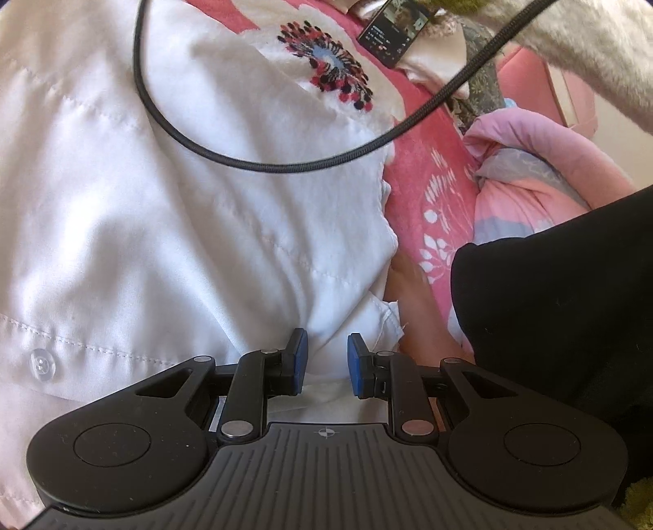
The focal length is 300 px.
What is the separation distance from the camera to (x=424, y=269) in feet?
1.081

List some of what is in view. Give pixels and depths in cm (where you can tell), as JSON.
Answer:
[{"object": "black cable", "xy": [253, 163]}, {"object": "clear button", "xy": [41, 364]}, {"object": "white shirt", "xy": [172, 212], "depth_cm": 11.0}, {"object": "pink floral blanket", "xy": [420, 135], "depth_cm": 37.2}]

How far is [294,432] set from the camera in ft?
0.199

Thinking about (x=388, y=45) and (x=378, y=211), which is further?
(x=388, y=45)

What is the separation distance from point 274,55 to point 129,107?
0.147 meters

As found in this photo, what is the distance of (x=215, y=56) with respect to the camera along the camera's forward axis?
131mm

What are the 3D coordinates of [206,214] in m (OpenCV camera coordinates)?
(-0.059, -0.025, 0.138)

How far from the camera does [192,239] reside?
0.384ft

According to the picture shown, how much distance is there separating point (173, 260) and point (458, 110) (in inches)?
27.25

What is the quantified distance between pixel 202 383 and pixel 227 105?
0.465ft

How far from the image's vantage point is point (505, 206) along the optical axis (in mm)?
396

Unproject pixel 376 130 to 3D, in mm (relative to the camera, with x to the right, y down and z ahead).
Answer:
(49, -138, 287)

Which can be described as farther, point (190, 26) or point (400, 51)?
point (400, 51)

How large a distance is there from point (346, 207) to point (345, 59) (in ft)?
0.684

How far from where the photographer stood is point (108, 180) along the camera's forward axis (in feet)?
0.296

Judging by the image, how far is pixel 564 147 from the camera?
1.078 ft

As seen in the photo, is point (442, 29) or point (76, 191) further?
point (442, 29)

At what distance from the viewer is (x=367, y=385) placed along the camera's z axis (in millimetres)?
102
